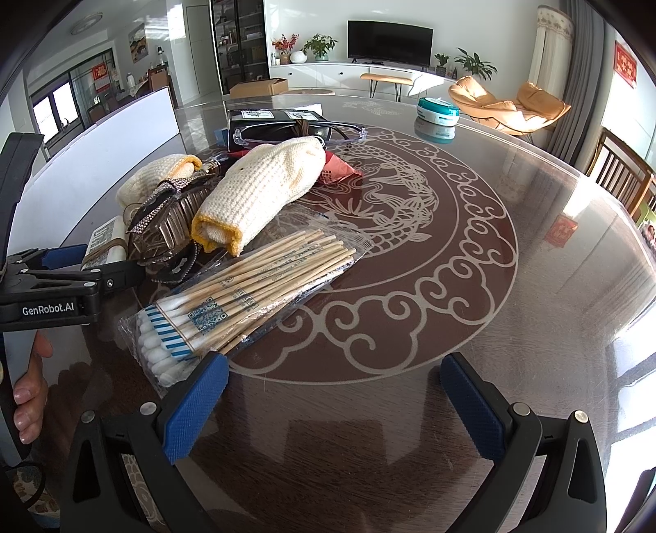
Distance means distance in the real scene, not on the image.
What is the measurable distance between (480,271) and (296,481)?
0.164 metres

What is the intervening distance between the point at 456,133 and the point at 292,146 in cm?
30.6

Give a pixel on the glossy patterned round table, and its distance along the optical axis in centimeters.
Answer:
[532, 254], 16.1 centimeters

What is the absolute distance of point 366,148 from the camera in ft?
0.836

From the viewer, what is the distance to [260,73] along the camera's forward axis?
2.150m

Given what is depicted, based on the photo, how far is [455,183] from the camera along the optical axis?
216 mm

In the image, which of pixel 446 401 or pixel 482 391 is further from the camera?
pixel 446 401

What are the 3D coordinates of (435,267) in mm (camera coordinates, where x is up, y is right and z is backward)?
(9, 66, -152)

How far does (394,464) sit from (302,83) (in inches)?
120.35

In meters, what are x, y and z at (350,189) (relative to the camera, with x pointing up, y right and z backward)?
(0.077, 0.015, -0.202)

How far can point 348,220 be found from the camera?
0.178m

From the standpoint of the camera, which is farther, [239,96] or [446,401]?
[239,96]

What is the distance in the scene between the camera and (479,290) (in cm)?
14.1

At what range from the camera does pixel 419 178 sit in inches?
8.53

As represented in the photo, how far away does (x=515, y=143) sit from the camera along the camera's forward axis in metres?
0.333

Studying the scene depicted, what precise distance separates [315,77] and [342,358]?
2929 millimetres

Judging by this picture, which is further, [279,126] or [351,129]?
[351,129]

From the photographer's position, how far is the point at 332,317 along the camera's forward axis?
133mm
